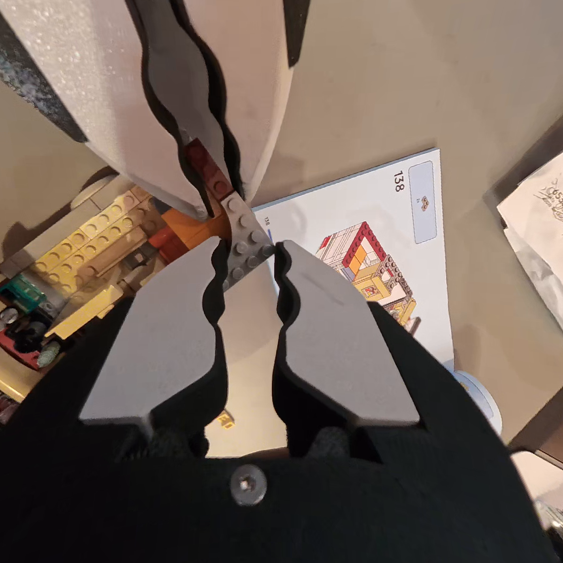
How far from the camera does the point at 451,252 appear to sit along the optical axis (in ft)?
0.81

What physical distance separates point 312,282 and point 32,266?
14.1cm

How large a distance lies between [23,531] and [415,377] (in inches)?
2.94

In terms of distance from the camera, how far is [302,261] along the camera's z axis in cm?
11.3

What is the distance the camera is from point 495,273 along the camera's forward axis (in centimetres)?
26.9

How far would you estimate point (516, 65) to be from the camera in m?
0.21

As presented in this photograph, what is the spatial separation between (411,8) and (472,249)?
0.538 ft

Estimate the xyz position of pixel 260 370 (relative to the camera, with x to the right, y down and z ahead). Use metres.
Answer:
(-0.017, 0.065, 0.240)

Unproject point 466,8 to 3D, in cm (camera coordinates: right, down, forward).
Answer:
(10.5, -15.8, 18.5)

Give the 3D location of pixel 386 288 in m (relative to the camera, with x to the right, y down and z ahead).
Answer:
(0.074, 0.004, 0.240)

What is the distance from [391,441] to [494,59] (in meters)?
0.24

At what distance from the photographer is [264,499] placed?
0.05 metres

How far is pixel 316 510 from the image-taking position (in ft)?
0.16

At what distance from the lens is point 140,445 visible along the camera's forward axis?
63mm

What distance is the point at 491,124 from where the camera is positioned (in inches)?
8.57

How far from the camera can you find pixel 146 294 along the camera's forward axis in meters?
0.09

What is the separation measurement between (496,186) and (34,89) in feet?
0.89

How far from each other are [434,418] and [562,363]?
36.2 cm
